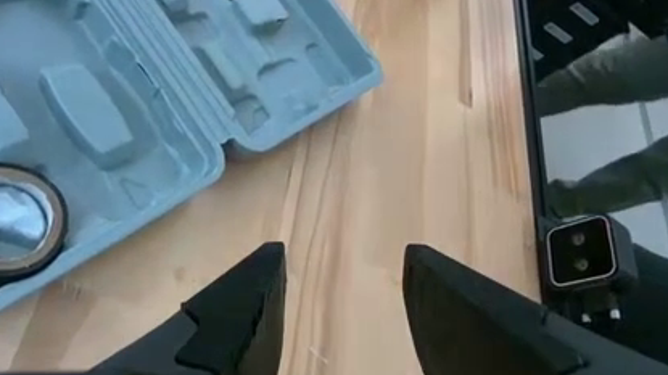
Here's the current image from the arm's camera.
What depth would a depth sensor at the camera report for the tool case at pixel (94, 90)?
The distance from the camera to the tool case is 22.6 centimetres.

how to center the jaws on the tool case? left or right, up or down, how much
In the plane normal to the approach direction, the tool must move to align with the tool case by 10.3 centimetres to the left and 1.3 centimetres up.

